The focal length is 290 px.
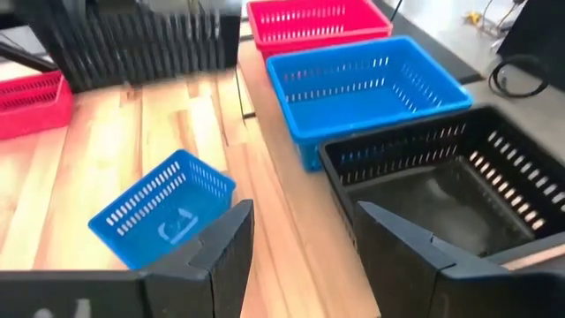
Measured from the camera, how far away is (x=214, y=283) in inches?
2.32

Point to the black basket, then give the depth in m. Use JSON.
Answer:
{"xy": [450, 185], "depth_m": 0.242}

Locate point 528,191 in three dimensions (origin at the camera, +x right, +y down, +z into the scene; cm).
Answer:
(18.5, 2.3, 21.1)

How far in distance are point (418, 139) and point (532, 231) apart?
105 millimetres

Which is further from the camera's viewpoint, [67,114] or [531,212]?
[67,114]

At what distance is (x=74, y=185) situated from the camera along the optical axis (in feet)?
1.478

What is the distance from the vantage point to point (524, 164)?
21.3cm

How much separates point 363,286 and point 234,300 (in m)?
0.159

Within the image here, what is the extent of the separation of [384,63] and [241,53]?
0.204m

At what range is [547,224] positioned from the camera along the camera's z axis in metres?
0.201

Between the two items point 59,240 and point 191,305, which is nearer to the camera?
point 191,305

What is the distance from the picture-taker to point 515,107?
5.771ft

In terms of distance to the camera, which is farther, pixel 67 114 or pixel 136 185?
pixel 67 114

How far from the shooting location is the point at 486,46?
2.229 m

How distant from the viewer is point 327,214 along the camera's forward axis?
0.793 ft

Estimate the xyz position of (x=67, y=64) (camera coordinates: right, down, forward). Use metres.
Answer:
(-0.412, -0.184, 0.544)

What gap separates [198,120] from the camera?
1.778 ft

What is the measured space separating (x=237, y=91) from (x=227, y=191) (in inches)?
10.74
